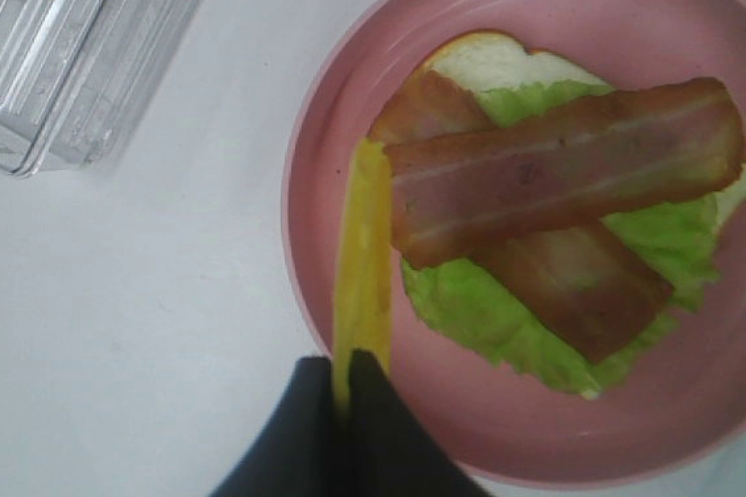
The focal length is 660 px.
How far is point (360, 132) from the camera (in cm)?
28.4
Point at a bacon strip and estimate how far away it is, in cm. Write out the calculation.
Location: (585, 161)
Endpoints: (549, 111), (577, 224)
Size in the image = sqrt((577 - 549)**2 + (224 - 111)**2) = 116 px
Real size ~ 4.3 cm
Distance from the camera = focal length * real size / size in the image = 660 * 4.3 / 116 = 24.5 cm
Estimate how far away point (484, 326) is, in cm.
25.9
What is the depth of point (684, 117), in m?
0.237
